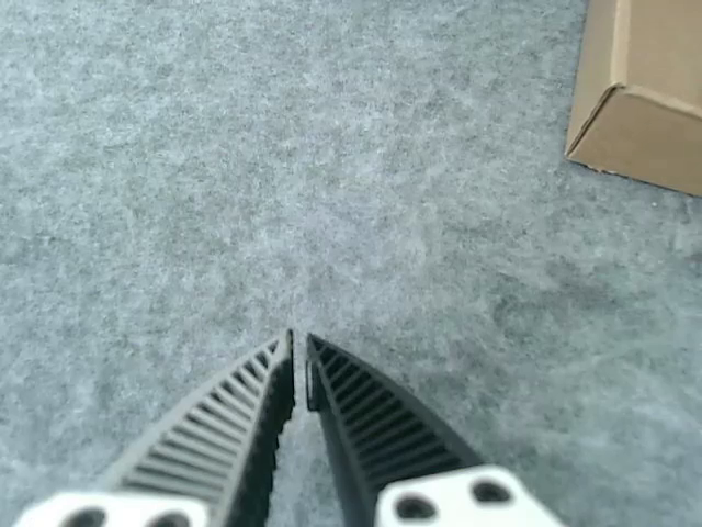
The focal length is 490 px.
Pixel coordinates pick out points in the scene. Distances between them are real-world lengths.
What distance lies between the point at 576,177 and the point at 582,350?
71mm

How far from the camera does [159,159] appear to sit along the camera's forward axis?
0.20 m

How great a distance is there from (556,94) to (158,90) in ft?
0.57

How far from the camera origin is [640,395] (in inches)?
6.39

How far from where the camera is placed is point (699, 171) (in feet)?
0.60

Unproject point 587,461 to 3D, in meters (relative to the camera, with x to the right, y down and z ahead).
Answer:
(0.074, 0.061, 0.154)

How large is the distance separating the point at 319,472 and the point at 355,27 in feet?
0.64

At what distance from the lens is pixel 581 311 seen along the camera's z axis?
0.572 ft

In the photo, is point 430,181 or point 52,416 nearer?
point 52,416

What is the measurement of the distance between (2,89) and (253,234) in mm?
140

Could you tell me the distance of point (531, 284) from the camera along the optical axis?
0.18 meters

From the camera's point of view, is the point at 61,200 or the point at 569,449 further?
the point at 61,200

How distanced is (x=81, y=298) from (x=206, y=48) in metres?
0.13

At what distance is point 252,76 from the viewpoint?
0.22 metres

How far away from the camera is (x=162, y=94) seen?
0.715ft

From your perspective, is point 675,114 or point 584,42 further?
point 584,42

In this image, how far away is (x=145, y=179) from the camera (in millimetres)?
199

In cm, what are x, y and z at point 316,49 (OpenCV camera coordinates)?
(-1.5, -9.9, 22.8)

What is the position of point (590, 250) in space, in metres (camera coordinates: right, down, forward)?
(0.089, -0.006, 0.184)

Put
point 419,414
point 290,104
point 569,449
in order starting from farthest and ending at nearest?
point 290,104 > point 569,449 > point 419,414

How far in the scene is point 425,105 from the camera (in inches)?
8.43

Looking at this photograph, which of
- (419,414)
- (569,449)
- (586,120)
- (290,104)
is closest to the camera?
(419,414)

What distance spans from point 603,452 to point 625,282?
6.1 centimetres
